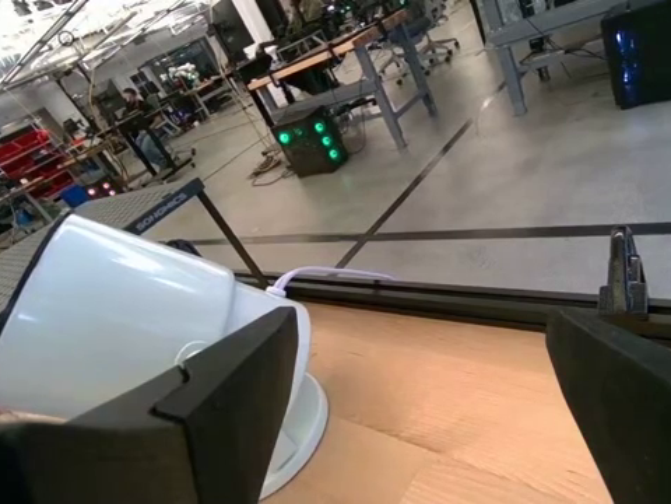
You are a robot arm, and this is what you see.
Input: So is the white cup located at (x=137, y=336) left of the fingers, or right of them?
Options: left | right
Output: left
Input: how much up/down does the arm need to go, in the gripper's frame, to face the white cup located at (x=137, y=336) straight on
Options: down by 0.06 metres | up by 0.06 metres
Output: down by 0.06 metres
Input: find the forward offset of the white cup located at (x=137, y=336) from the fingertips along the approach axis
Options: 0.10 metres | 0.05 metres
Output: 0.10 metres
